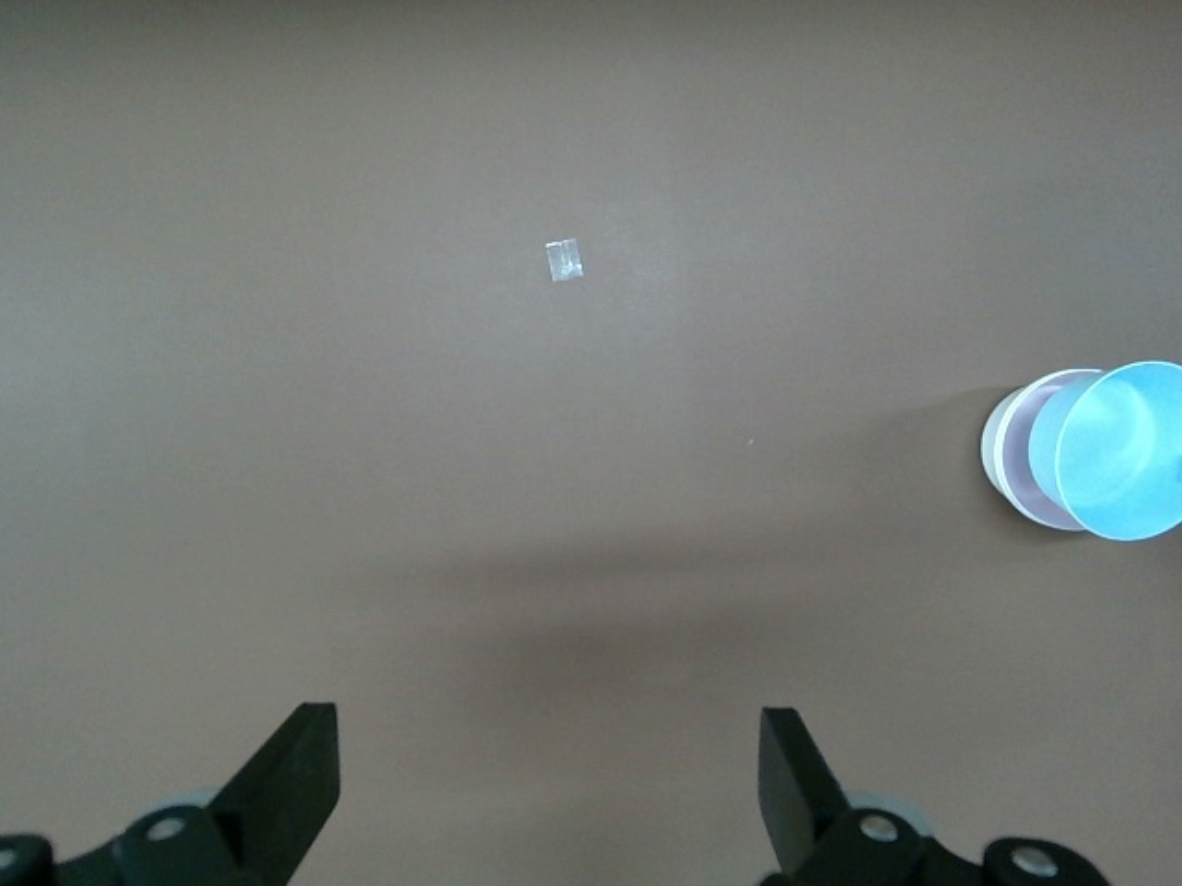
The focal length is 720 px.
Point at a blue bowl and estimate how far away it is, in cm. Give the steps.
Location: (1105, 438)
Opposite edges: (1105, 373), (1105, 536)
Span in pixels = 536 - 373 = 163 px
Physical span ≈ 11.2 cm
Distance from the camera = focal length × physical span / span in pixels = 720 × 11.2 / 163 = 49.5 cm
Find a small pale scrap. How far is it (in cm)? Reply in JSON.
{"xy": [564, 253], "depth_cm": 54.3}
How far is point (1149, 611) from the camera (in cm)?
56.9
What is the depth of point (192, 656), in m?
0.58
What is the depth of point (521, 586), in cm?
57.1
